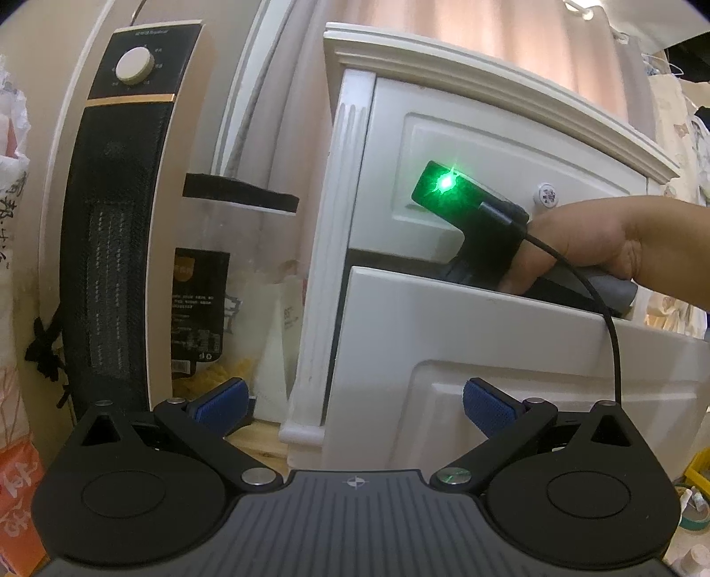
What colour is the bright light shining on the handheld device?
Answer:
The bright light on the handheld device is green.
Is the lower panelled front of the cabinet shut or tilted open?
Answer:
The lower panelled front of the cabinet is tilted open.
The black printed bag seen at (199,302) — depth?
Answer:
43.4 cm.
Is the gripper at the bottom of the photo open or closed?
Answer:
The gripper is open, with its two fingers spread apart.
